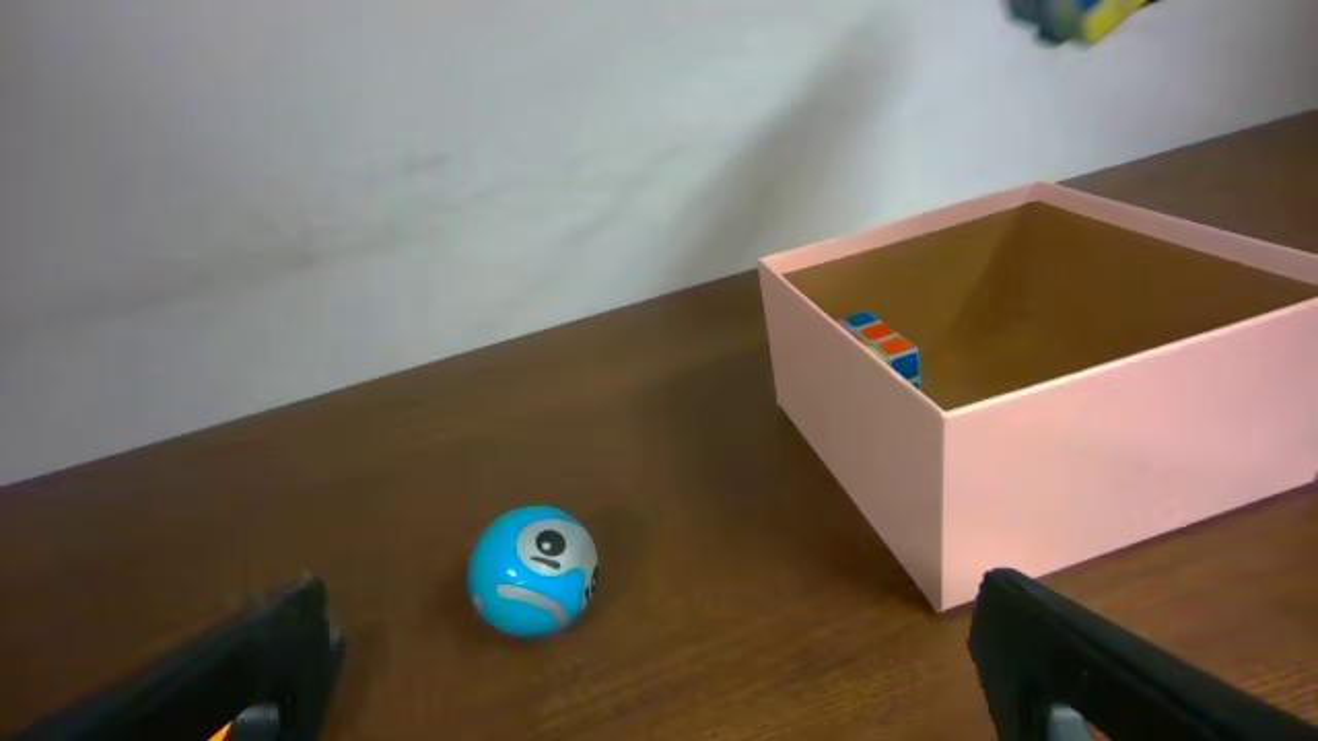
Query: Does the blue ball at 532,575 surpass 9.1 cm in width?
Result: No.
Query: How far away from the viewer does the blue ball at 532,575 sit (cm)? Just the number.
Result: 28.5
